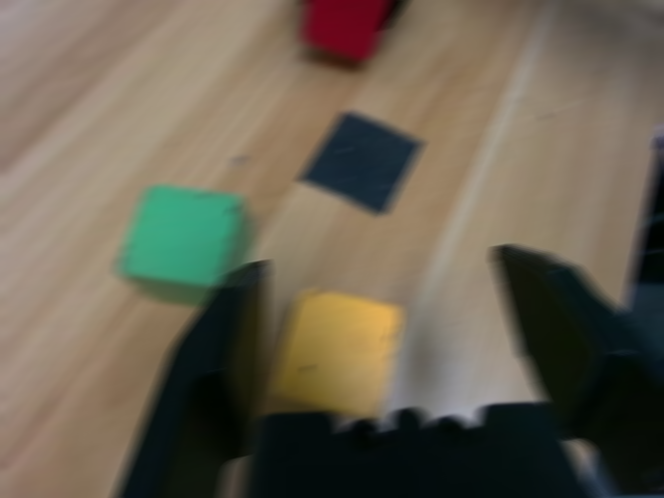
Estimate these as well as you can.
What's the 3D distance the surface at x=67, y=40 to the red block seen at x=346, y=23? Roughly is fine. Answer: 17 cm
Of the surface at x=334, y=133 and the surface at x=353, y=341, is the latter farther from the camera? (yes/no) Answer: No
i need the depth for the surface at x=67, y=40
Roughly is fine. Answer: 25 cm
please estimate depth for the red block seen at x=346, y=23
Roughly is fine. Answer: 21 cm
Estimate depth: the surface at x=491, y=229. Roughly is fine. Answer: 21 cm
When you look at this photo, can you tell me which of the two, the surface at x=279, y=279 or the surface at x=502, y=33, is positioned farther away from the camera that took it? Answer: The surface at x=502, y=33
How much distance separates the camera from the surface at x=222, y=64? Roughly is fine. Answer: 25 cm
